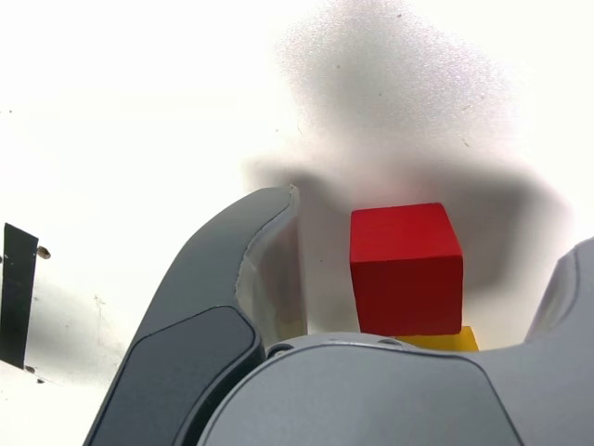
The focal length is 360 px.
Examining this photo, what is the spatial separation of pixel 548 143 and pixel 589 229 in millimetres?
45

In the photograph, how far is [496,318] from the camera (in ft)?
0.606

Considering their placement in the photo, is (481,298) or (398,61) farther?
(481,298)

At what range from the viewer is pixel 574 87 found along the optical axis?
0.127 metres

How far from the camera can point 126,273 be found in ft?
0.692

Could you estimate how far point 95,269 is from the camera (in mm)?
214

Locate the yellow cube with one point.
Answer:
(442, 339)

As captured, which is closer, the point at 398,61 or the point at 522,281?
the point at 398,61

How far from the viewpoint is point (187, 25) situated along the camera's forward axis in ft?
0.448

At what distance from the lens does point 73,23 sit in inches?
5.62

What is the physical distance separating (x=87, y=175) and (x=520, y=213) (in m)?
0.202

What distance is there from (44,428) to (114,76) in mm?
350

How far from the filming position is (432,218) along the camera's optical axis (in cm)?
14.4

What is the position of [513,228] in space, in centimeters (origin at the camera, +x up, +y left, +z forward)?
(-0.2, -9.6, 15.8)

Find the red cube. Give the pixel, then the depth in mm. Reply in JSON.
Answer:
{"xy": [406, 267], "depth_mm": 123}

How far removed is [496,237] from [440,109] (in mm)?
65

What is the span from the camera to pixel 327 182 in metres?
0.161

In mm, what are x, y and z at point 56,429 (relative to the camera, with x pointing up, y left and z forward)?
(-190, 220, 332)

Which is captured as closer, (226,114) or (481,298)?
(226,114)
